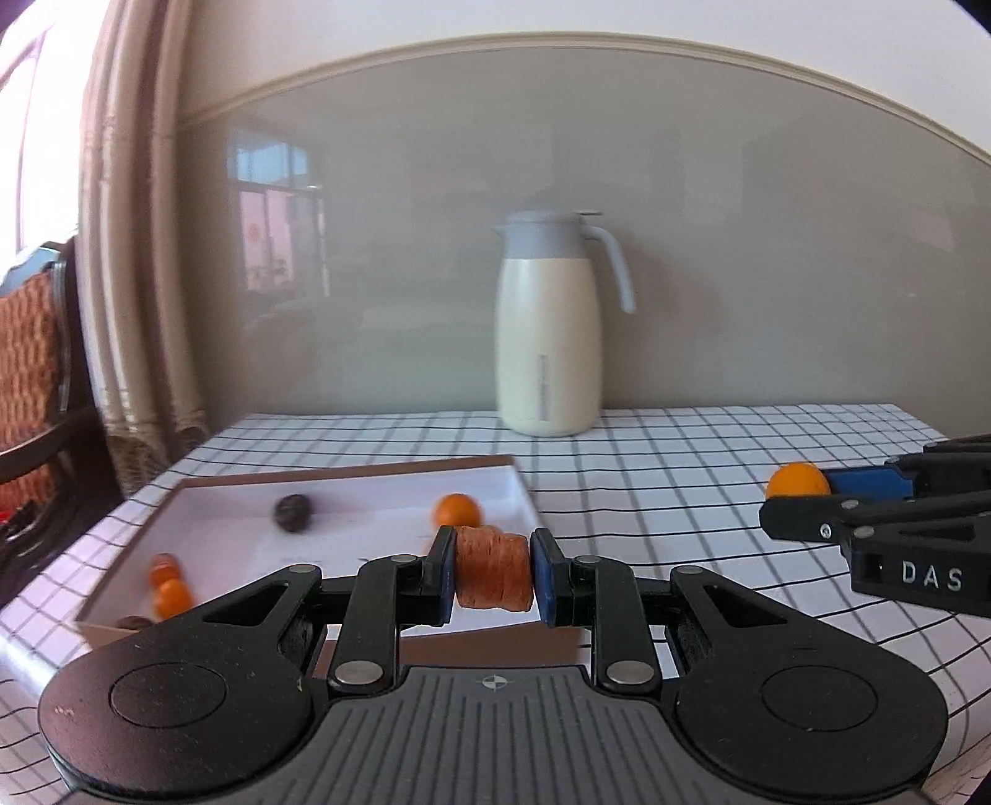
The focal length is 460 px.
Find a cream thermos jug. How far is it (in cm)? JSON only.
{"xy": [550, 328], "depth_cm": 52.4}
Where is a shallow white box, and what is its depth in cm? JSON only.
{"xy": [347, 539], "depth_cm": 37.4}
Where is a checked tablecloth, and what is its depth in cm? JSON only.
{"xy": [681, 495], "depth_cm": 42.5}
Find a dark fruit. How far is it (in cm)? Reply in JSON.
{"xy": [293, 512], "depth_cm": 37.7}
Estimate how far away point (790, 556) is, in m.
0.316
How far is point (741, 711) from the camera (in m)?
0.047
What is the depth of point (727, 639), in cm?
6.4
